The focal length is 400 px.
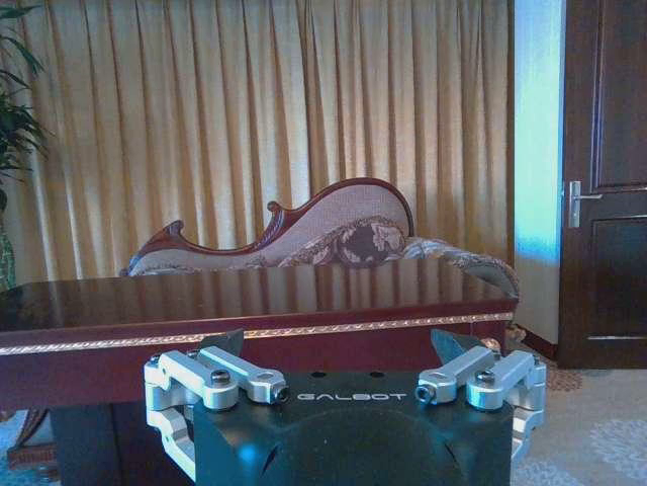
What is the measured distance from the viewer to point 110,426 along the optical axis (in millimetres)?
1158

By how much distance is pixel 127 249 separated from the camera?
2810mm

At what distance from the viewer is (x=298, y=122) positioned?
2739 mm

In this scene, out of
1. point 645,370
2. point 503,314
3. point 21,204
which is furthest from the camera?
point 21,204

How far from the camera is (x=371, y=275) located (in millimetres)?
953

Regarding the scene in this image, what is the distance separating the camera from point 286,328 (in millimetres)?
719

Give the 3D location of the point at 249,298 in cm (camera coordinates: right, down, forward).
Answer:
(-14.6, 11.1, 82.7)

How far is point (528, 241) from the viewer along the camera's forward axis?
94.28 inches

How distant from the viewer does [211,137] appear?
2.740 m

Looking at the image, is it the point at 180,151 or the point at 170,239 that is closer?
the point at 170,239

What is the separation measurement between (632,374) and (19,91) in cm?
402.4

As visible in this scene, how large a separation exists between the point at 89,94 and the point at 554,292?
3.157 meters

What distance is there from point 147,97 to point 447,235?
235.2cm

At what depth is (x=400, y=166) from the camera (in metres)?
2.892

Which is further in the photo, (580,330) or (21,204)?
(21,204)

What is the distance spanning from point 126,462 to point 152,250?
1285 millimetres

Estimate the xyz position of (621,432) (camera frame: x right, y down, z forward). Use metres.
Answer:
(1.215, 0.756, 1.573)

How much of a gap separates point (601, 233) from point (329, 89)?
1888 mm

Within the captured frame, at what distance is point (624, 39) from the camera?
1881 mm

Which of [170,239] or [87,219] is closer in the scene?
[170,239]

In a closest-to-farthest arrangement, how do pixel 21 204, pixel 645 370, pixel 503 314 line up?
pixel 503 314
pixel 645 370
pixel 21 204

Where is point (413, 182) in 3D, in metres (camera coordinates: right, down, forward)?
(0.699, -0.457, 2.908)

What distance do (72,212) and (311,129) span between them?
1.767 meters
